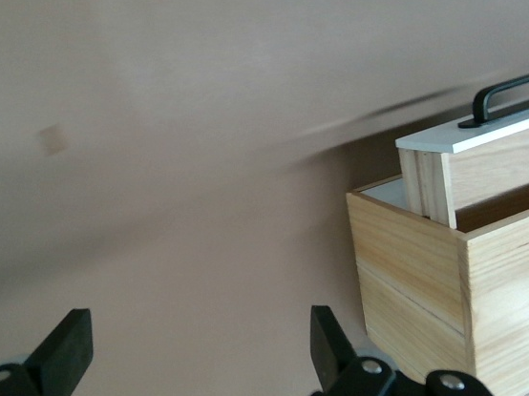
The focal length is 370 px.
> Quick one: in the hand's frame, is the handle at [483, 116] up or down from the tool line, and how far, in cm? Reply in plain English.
The up/down move of the end effector in its own frame that lines it up with the handle at [483, 116] is 10.2 centimeters up.
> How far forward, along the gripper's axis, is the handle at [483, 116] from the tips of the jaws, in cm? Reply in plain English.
Measured along the approach axis, the fingertips are short of the handle at [483, 116] by 22.3 centimeters.
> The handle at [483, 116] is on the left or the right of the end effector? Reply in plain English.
Aligning the TCP with the handle at [483, 116] requires a shift to the right.
